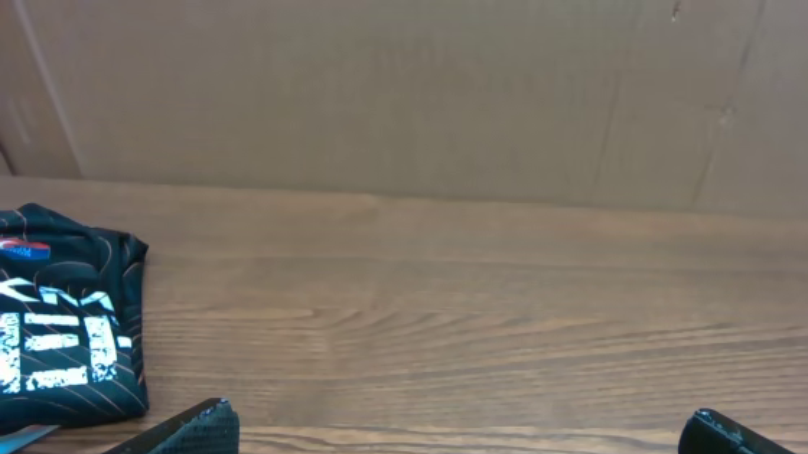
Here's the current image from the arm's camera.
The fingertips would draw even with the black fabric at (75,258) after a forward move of 23.5 centimeters.
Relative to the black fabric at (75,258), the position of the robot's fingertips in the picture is lower.
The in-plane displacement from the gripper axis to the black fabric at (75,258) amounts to 28.4 centimeters left and 7.6 centimeters down.
